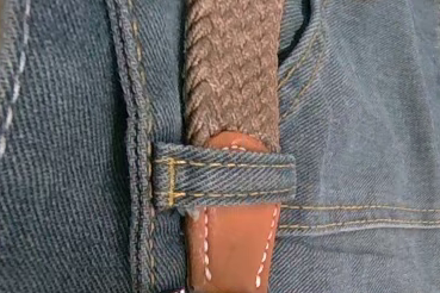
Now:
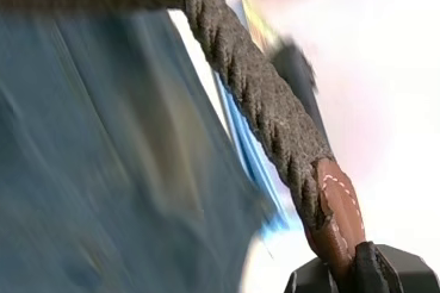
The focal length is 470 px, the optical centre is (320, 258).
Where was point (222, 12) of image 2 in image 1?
moved
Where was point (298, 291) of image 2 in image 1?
on the gripper
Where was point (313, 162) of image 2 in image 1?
moved
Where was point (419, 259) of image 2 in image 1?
moved
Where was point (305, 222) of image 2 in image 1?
moved
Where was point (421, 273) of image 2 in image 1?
on the gripper
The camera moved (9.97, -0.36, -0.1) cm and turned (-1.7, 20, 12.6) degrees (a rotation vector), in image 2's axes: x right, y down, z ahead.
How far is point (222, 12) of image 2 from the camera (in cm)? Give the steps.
Same point in image 1: it moved, so can't triangulate
Estimated depth ≈ 9.2 cm
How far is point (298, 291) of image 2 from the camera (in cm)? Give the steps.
Same point in image 1: it moves with the camera, so can't triangulate
Estimated depth ≈ 7.8 cm
